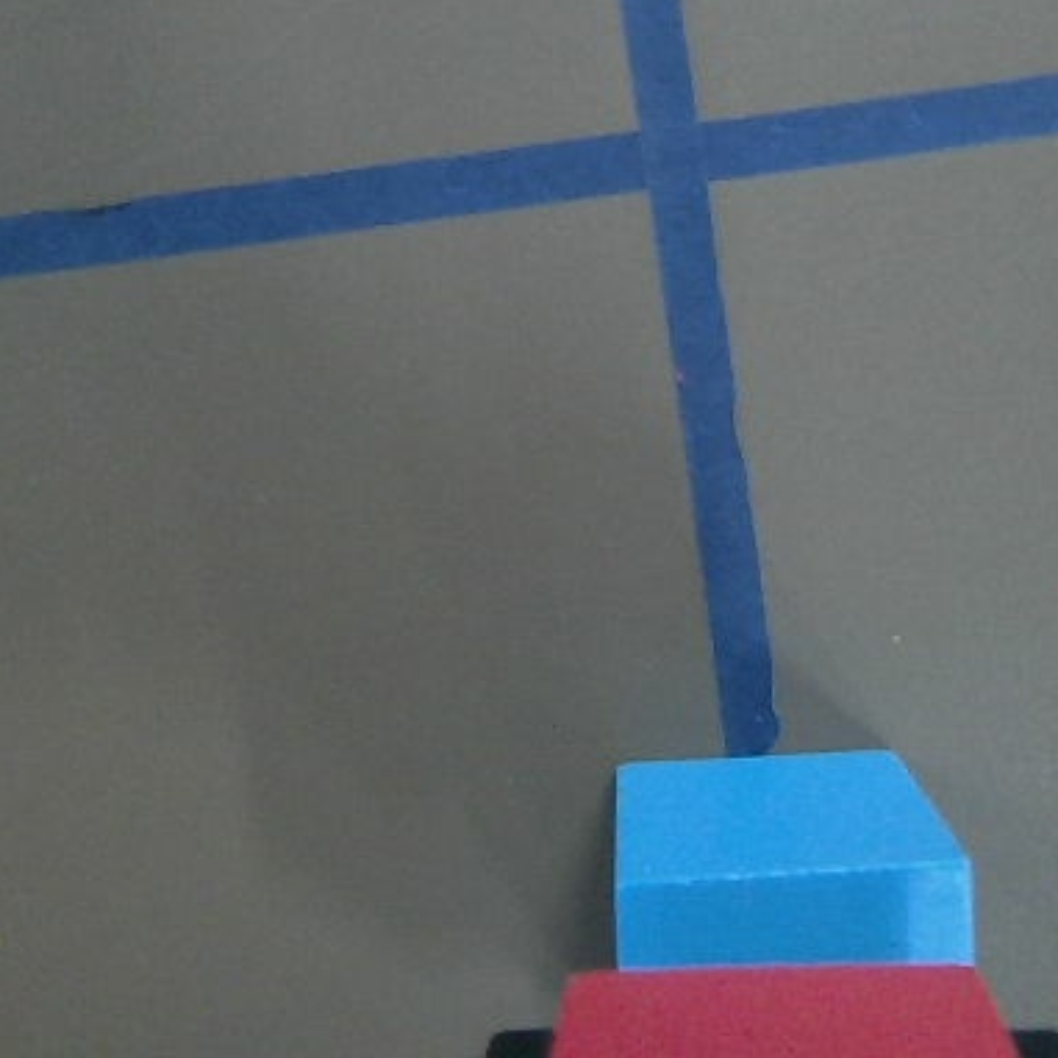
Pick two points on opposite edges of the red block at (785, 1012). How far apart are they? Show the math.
Physical size ≈ 4.5 cm
Edge pixels: (562, 1012), (998, 1012)
Size in the image = 998 - 562 = 436 px
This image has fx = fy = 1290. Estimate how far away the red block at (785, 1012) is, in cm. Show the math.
Depth = focal length · physical size / size in the image = 1290 · 4.5 / 436 = 13.3 cm
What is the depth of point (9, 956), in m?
0.214
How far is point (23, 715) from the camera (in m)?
0.212
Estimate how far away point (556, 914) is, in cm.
21.8
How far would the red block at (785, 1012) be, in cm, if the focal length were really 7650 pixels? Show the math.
Depth = focal length · physical size / size in the image = 7650 · 4.5 / 436 = 79.0 cm
